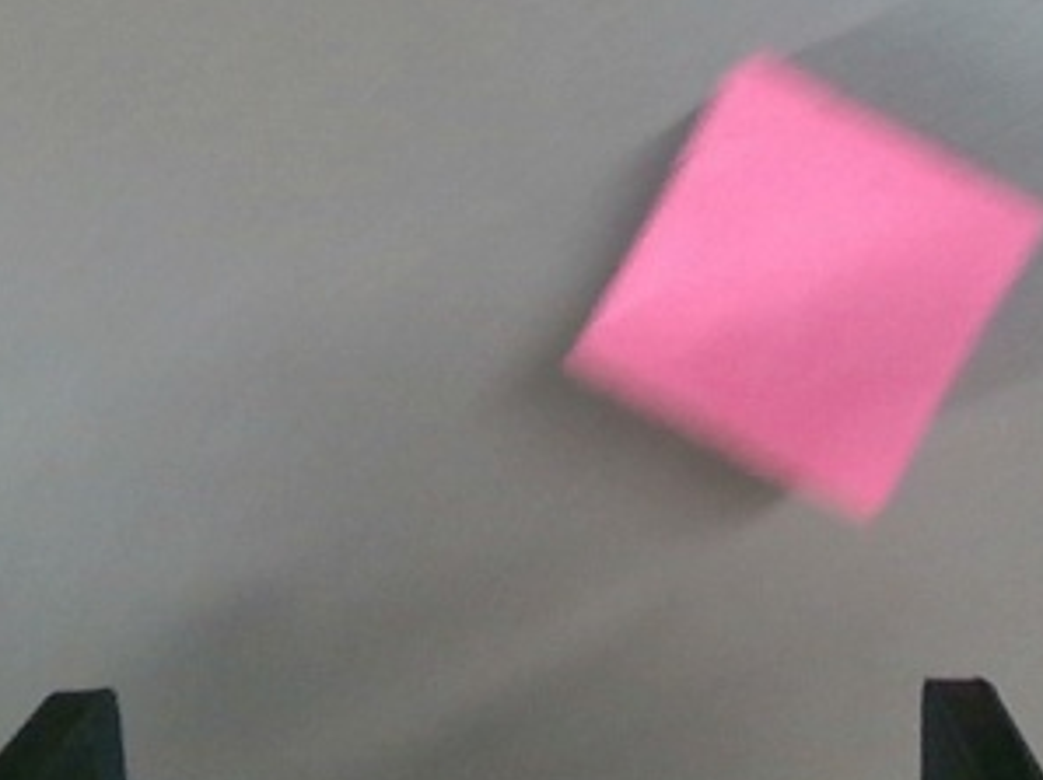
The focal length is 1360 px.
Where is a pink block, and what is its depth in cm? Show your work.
Location: (810, 281)
Edge pixels: (658, 207), (956, 370)
Size in the image = √((956 − 658)² + (370 − 207)²) = 340 px
Physical size ≈ 5.8 cm
Depth = focal length × physical size ÷ size in the image = 1360 × 5.8 ÷ 340 = 23.2 cm
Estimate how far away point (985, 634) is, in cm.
28.8
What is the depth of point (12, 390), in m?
0.300
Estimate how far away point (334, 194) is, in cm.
29.4
